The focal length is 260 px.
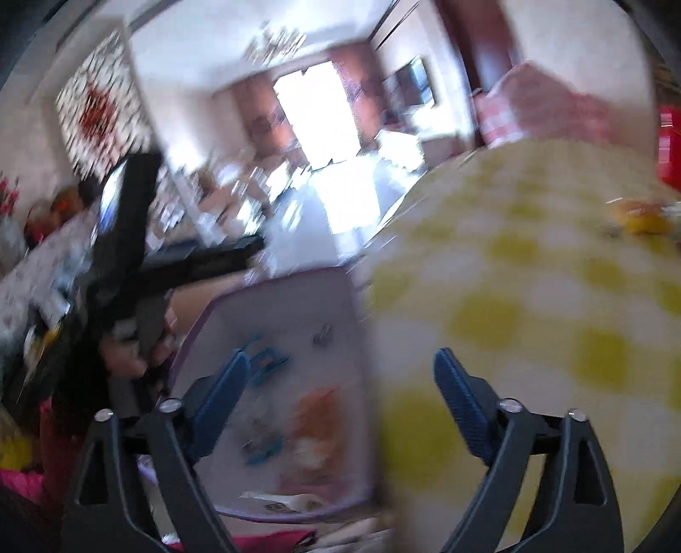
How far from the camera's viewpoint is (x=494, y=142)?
1.004 meters

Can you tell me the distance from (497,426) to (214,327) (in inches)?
16.60

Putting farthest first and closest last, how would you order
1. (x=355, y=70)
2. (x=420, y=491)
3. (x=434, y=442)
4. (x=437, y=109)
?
(x=355, y=70)
(x=437, y=109)
(x=434, y=442)
(x=420, y=491)

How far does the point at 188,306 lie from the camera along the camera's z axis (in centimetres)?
108.8

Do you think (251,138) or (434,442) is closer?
(434,442)

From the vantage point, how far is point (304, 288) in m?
0.399

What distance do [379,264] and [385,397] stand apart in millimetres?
172

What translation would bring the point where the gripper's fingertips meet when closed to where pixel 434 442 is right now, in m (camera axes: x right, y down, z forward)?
(0.057, 0.064, 0.007)

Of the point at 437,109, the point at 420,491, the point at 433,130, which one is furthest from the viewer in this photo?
the point at 433,130

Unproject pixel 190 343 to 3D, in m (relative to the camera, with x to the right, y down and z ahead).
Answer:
(-0.227, 0.091, 0.340)

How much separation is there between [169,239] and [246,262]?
1.688 meters

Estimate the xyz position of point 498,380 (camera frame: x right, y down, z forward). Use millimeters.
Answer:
(110, 69, 152)

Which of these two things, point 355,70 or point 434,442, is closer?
point 434,442

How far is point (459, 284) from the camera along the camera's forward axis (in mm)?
240

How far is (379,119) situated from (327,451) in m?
5.601

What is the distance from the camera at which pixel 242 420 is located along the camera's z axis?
1.063ft

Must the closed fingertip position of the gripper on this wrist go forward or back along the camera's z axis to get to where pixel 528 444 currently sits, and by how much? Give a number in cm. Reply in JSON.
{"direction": "back", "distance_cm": 8.1}

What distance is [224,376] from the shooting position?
0.086 m

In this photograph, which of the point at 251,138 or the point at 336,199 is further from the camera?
the point at 251,138

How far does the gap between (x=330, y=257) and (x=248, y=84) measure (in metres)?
4.672

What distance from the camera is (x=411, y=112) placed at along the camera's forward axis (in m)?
3.536

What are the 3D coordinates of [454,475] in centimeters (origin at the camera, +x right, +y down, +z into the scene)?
(6.6, 11.4, 11.3)

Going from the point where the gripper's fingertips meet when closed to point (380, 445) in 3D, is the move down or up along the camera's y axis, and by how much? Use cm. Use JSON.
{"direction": "down", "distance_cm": 7.0}

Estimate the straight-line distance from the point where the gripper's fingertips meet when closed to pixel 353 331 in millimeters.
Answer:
287

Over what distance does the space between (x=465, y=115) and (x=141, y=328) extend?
305.4 centimetres

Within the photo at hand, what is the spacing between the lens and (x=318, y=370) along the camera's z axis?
1.210 feet

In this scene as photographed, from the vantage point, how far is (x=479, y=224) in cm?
31.3
